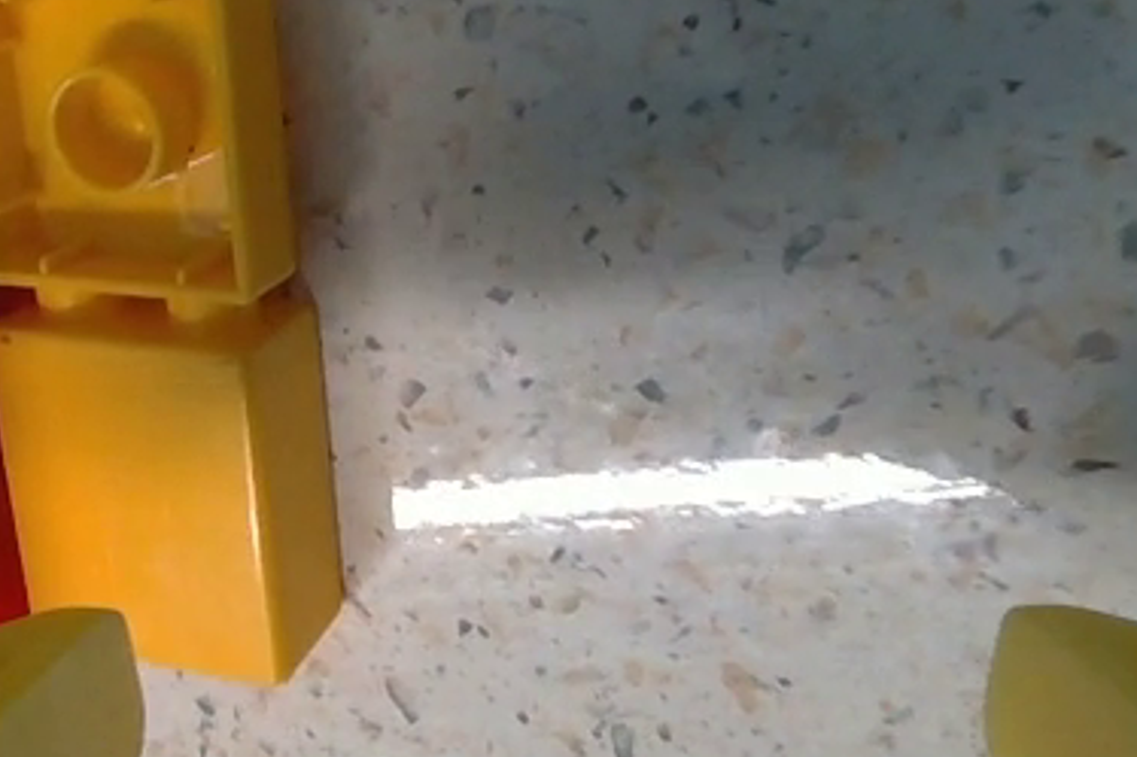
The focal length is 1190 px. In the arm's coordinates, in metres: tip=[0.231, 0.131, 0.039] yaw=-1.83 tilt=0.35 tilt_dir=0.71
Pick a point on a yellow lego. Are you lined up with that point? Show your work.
Yellow lego: at (159, 472)
Where the gripper would land: (647, 482)
Error right in the picture ≈ -0.047 m
Error up in the picture ≈ 0.002 m
Picture right, in the arm's axes = (cos(yaw), sin(yaw)) = (cos(-1.83), sin(-1.83)) = (-0.256, -0.967)
Picture up, in the arm's axes = (-sin(yaw), cos(yaw)) = (0.967, -0.256)
Move = error right × picture right + error up × picture up = -0.047 × (-0.256, -0.967) + 0.002 × (0.967, -0.256) = (0.014, 0.045) m
Goal = tip + move = (0.231, 0.131) + (0.014, 0.045) = (0.245, 0.176) m
Distance to move = √(0.014² + 0.045²) = 0.047 m
Lined up (within 0.02 m)? 0.047 ≥ 0.02, so no
